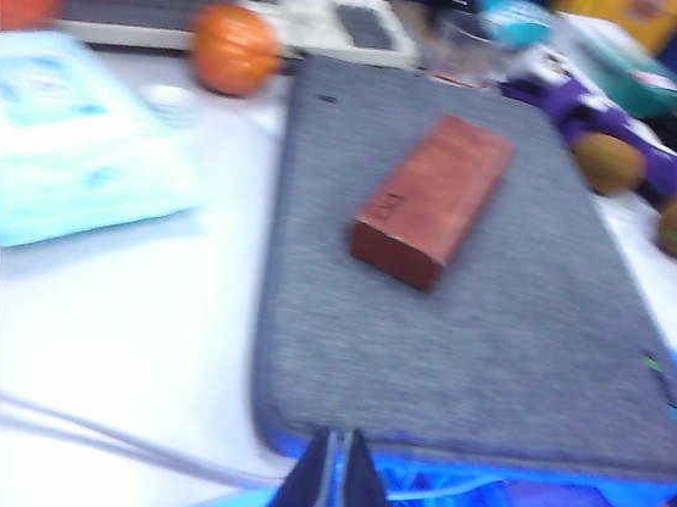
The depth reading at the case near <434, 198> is 37.8 cm.
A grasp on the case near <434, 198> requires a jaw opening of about 6.7 cm.
